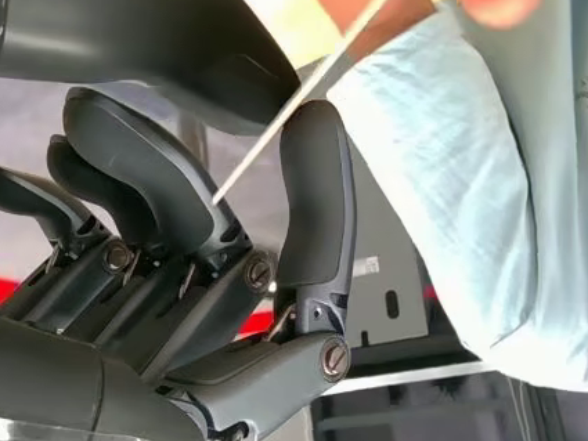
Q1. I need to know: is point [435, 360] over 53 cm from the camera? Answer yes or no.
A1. yes

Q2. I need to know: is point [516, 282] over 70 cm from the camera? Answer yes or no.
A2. no

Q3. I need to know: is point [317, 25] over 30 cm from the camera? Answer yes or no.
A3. yes

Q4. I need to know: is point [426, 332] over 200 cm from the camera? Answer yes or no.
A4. no

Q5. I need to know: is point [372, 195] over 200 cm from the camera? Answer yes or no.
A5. no

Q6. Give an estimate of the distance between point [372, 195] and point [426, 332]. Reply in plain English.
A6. From point [372, 195] to point [426, 332] it is 0.253 m.

